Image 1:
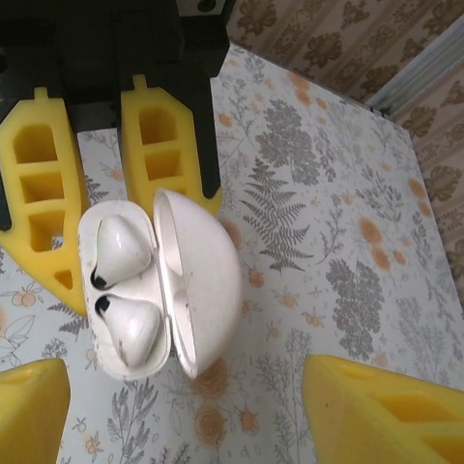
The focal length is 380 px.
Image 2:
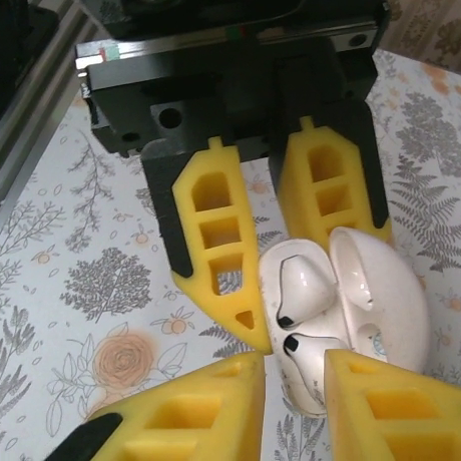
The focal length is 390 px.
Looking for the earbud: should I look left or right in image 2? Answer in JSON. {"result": "right"}
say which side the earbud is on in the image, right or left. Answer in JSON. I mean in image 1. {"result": "left"}
